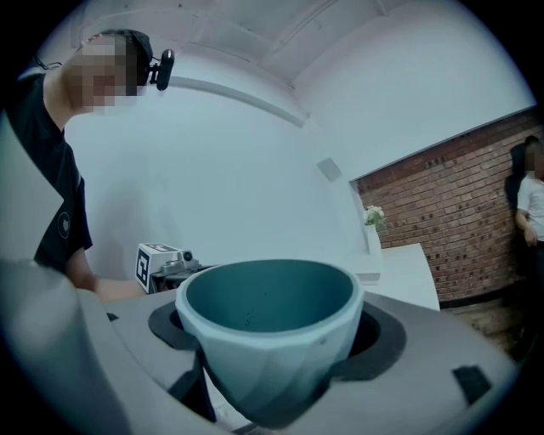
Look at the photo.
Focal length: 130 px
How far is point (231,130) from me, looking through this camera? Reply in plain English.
The camera sees point (231,130) at a depth of 64.2 cm.
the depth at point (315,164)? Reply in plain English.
The range from the camera to point (315,164) is 104.1 cm.
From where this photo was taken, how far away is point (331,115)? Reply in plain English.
Relative to the camera, point (331,115) sits at a depth of 101.9 cm.
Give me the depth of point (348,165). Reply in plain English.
As far as I can tell, point (348,165) is 100.2 cm from the camera.
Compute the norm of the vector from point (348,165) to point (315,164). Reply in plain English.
The estimated distance from point (315,164) to point (348,165) is 30.0 cm.
